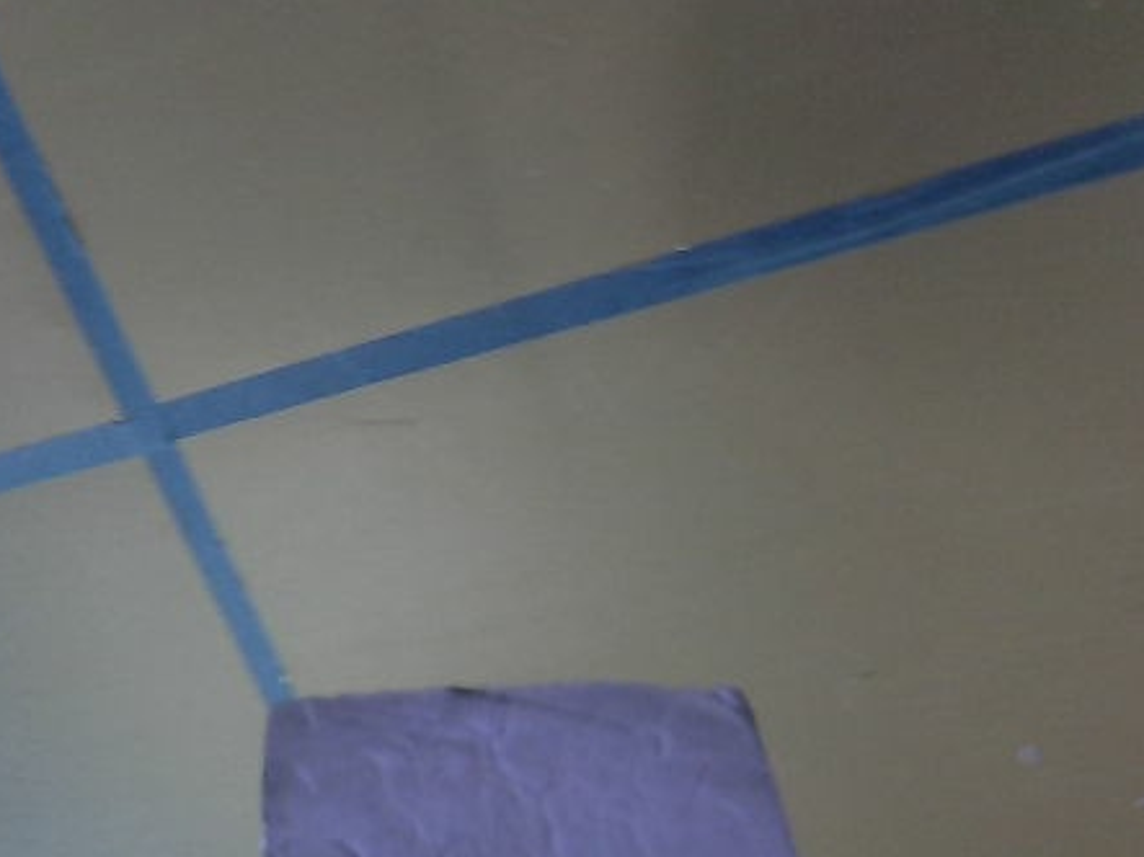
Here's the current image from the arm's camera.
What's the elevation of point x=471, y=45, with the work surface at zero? 0.0 cm.
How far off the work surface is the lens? 25.7 cm.
